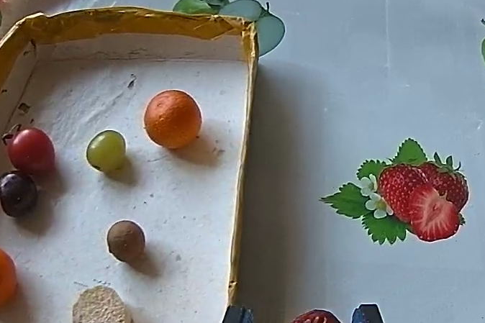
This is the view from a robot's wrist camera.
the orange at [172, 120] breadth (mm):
36
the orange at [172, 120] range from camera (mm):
247
